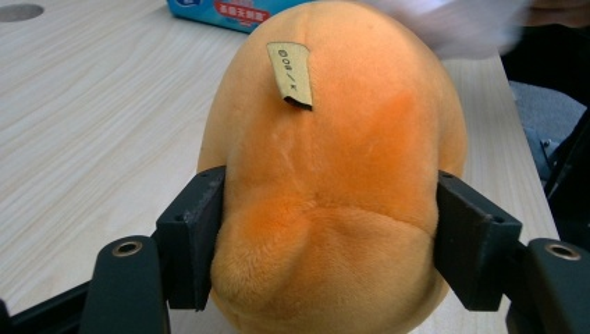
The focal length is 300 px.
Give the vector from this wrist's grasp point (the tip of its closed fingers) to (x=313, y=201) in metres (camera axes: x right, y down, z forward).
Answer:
(-0.005, 0.000, -0.046)

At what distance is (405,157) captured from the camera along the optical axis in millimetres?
72

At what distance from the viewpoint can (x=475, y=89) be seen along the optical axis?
0.959ft

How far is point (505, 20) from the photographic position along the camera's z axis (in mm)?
131

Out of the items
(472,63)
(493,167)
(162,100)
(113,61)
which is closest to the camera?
(493,167)

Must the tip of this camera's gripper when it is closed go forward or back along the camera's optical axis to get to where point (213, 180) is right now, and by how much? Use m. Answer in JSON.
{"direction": "back", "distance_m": 0.030}

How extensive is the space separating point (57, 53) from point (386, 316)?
34.6 centimetres

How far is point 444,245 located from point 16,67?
1.134 feet

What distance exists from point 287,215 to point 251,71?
0.136 feet

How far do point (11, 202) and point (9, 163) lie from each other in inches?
1.35

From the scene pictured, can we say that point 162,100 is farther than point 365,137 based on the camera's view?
Yes

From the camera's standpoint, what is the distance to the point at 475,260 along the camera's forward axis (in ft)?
0.227

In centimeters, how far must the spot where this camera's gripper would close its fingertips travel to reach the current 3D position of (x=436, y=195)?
4.2

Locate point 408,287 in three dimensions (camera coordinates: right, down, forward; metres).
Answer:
(0.027, 0.028, 0.071)

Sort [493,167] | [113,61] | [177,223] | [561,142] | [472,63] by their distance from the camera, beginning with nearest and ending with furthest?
[177,223] < [493,167] < [113,61] < [472,63] < [561,142]

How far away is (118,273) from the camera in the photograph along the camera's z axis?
57 mm

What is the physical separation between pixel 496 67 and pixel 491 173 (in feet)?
0.584

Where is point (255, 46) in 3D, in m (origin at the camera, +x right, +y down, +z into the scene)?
(-0.011, -0.035, 0.087)

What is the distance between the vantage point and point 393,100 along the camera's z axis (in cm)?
7.3

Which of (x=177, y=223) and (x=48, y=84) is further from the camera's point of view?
(x=48, y=84)

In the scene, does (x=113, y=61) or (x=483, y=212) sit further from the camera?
(x=113, y=61)

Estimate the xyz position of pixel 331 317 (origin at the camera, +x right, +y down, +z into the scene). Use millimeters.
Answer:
(8, 32, 65)

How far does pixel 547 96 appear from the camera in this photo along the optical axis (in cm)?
153.1

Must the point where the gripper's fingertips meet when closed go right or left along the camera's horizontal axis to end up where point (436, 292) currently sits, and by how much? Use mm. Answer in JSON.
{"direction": "right", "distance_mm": 30}

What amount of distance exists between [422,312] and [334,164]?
4.7 centimetres

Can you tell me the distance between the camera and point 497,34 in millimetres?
130

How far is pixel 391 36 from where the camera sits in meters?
0.082
